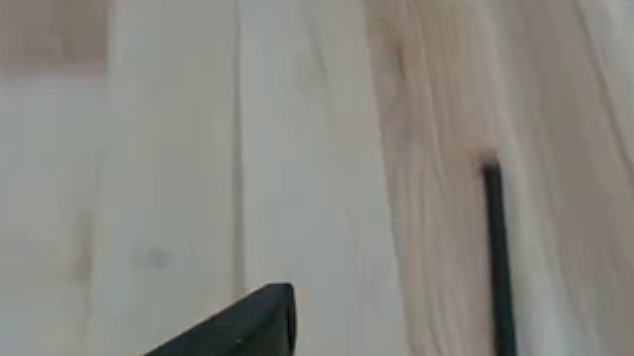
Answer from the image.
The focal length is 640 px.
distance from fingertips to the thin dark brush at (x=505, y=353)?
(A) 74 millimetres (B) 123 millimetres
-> A
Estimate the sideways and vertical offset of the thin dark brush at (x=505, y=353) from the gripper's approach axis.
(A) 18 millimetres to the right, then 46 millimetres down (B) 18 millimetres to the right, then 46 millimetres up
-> A
